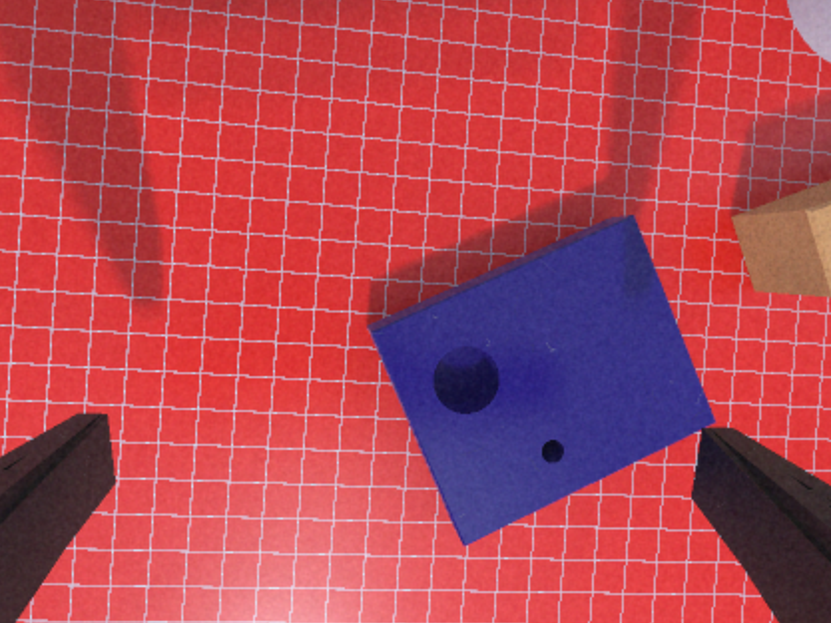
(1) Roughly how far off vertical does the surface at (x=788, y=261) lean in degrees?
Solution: 0 deg
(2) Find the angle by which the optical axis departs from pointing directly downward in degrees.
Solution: 11 deg
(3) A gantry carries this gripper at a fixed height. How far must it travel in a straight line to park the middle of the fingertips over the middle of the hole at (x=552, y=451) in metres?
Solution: 0.04 m
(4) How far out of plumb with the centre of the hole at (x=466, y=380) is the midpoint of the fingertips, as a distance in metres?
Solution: 0.02 m
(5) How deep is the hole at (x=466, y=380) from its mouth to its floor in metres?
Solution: 0.01 m
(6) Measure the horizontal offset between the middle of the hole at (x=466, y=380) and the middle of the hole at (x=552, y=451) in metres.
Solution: 0.03 m
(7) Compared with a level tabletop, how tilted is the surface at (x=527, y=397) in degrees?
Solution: 0 deg
